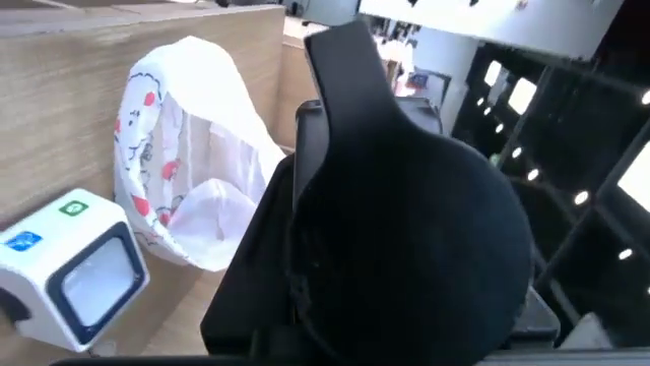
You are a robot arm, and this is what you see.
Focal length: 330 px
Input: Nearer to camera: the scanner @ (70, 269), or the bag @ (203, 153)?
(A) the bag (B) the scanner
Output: B
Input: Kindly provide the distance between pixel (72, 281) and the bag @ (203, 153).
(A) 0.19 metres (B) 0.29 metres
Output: B
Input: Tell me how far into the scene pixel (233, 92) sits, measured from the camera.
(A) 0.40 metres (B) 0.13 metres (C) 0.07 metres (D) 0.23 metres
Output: A
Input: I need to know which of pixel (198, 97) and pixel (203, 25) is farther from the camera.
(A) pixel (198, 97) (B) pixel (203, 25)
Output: B
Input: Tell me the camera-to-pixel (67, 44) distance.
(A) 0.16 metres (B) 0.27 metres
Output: B
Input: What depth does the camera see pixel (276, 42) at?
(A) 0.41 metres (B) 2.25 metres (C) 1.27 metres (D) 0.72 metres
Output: D
